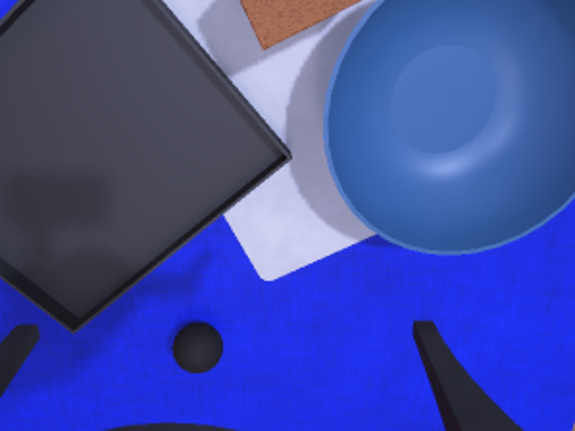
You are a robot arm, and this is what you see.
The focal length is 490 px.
is the tray at [79, 139] further away than 0.8 meters from cam
No
I'd like to know which is nearer the camera: the surface at [179, 320] or the bowl at [475, 99].
The bowl at [475, 99]
If you measured from the camera, would the surface at [291, 303] or the surface at [187, 95] be closer?
The surface at [187, 95]
What's the distance to the surface at [500, 222] from the camera position? A rough figure will do.
Around 0.34 meters
The surface at [479, 199] and the surface at [135, 387]: how much farther off is the second one? A rough figure will do.
Around 0.08 meters
